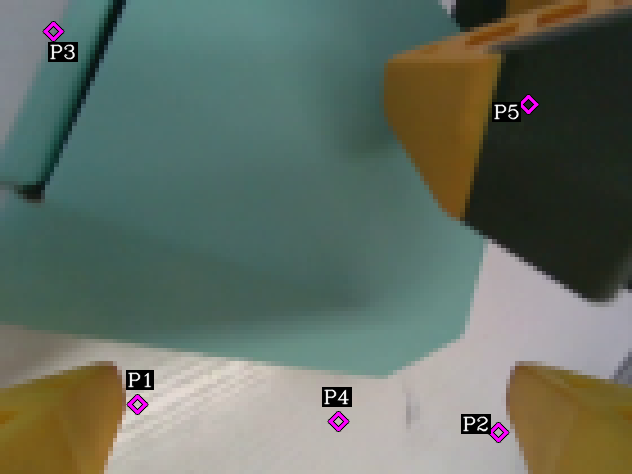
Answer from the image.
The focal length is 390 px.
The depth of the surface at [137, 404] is 5 inches.
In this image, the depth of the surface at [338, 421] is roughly 7 inches.
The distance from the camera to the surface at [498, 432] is 11 inches.
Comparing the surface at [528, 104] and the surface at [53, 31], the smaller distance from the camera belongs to the surface at [528, 104].
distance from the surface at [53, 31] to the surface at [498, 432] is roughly 13 inches
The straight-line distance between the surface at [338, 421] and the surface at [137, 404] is 4 inches.
